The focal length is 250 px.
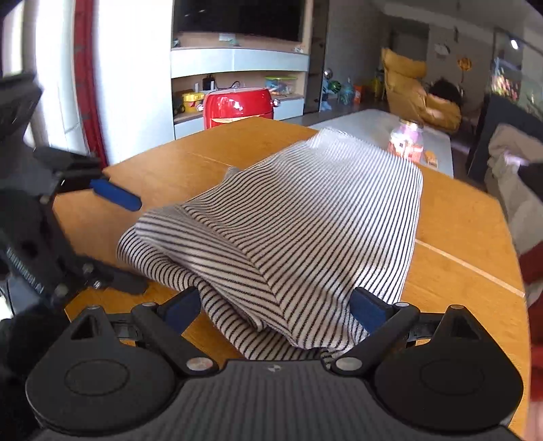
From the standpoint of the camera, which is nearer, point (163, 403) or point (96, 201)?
point (163, 403)

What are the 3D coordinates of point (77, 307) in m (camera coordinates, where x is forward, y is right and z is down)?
(0.158, -0.169, 0.061)

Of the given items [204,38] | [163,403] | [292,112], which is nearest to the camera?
[163,403]

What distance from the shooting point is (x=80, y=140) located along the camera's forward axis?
1.009 m

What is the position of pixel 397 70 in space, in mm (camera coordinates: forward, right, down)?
(2050, 1297, -1777)

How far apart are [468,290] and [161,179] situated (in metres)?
0.403

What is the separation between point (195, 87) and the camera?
179.6 centimetres

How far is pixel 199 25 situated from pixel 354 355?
2.243 meters

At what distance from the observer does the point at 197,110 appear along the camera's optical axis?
184.5 centimetres

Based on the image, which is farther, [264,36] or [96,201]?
[264,36]

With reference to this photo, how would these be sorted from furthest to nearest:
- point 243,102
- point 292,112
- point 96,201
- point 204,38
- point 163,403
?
point 292,112
point 204,38
point 243,102
point 96,201
point 163,403

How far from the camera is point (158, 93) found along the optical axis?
4.618 ft

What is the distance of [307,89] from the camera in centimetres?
275.9

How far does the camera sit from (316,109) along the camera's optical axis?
3036mm

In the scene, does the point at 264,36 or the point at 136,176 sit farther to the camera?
the point at 264,36

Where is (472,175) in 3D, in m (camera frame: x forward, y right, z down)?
(1.889, 1.932, -0.592)

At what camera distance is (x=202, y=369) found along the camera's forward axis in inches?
2.20

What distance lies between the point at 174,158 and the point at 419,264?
15.17 inches

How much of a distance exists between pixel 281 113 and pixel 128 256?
2.776 metres

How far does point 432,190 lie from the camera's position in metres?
0.351

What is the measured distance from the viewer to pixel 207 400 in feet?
0.146

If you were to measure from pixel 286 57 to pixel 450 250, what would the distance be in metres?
2.778

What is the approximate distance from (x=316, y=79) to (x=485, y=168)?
2267mm
